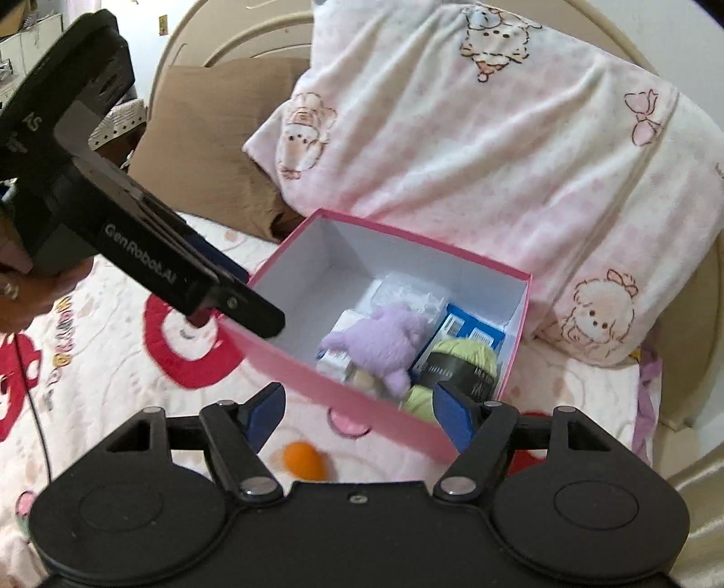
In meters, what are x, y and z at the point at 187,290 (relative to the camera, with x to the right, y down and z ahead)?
(-0.065, -0.009, 0.117)

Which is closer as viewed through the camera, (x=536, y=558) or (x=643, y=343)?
(x=536, y=558)

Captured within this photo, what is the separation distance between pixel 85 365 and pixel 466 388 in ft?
1.77

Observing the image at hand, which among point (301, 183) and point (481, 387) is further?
point (301, 183)

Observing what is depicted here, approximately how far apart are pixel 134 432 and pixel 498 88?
43.1cm

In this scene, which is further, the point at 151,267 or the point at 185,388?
the point at 185,388

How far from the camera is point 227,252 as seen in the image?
0.54m

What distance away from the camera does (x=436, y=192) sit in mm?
400

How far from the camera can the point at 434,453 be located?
311 millimetres

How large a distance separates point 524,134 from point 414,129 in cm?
13.8

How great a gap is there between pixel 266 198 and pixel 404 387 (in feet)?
1.24

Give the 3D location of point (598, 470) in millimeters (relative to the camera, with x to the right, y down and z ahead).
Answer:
(50, 32, 50)

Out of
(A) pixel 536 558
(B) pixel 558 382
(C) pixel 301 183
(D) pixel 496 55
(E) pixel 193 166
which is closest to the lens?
(A) pixel 536 558

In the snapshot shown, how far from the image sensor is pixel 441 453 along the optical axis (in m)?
0.30

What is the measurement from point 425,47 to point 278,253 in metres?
0.32

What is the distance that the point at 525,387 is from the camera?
1.209 feet

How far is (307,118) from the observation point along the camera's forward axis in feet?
1.39

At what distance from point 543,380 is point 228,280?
1.259 feet

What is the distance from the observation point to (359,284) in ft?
1.59

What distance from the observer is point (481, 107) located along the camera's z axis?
0.32m

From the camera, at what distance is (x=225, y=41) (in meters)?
0.56

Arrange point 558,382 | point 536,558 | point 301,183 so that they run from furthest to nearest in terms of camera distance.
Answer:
point 301,183, point 558,382, point 536,558

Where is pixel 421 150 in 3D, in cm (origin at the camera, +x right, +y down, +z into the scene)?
(8.1, -20.5, 38.6)
